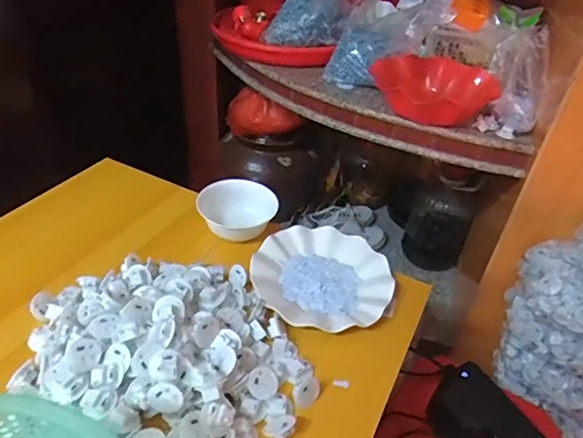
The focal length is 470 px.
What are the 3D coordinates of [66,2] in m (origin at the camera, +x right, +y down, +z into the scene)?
(-0.598, -0.576, 1.249)

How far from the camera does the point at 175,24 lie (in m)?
1.299

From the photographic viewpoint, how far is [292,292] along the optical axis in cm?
60.9

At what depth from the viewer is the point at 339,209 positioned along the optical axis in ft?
4.581

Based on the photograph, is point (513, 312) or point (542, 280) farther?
point (513, 312)

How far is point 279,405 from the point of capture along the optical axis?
0.483 m

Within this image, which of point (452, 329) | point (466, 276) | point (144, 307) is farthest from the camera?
point (466, 276)

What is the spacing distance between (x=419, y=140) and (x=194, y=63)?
77.8cm

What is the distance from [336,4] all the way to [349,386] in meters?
0.807

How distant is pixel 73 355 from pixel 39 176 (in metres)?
1.125

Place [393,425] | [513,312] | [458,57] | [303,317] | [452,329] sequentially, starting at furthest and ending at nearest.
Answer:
[452,329], [458,57], [513,312], [393,425], [303,317]

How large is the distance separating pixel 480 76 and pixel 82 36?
1.046 m

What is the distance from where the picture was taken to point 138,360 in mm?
456

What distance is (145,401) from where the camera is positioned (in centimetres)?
43.8

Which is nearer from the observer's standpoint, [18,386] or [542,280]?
[18,386]

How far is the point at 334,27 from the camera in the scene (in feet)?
3.413

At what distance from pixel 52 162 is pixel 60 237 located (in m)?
0.819

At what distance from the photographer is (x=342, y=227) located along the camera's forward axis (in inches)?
53.51

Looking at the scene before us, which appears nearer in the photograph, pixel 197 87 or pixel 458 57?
pixel 458 57

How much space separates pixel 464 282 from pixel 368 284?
2.494 feet

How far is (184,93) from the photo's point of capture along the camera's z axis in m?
1.421

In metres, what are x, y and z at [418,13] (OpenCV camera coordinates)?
(0.228, -0.370, 0.845)

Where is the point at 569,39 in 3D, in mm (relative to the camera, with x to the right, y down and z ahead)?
(509, -330, 860)
